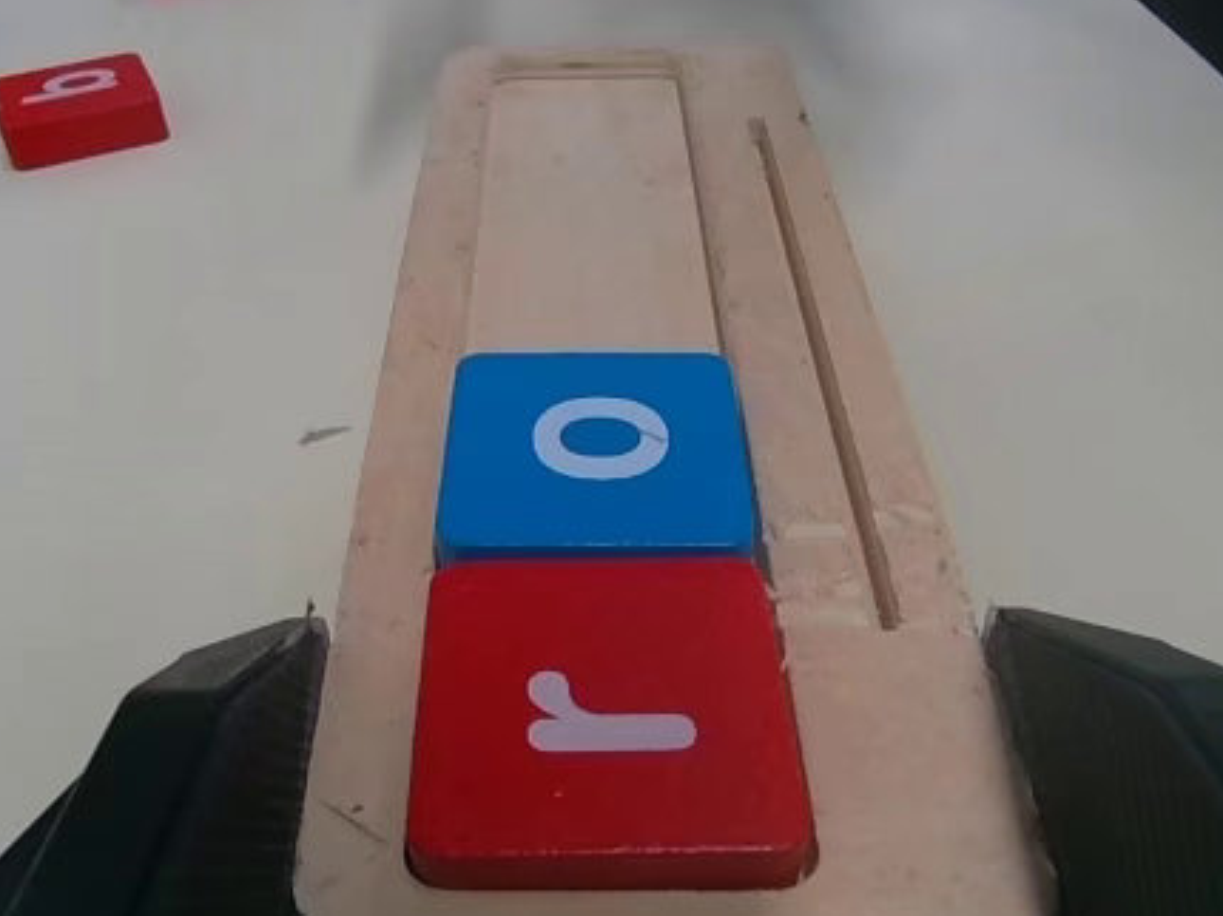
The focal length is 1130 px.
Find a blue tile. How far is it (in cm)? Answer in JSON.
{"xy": [584, 453], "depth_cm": 11.0}
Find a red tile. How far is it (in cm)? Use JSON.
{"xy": [604, 701], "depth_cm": 8.8}
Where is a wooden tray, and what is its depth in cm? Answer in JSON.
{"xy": [615, 203], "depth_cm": 15.9}
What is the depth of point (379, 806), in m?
0.09
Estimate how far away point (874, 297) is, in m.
0.16
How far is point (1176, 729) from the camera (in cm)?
7.8
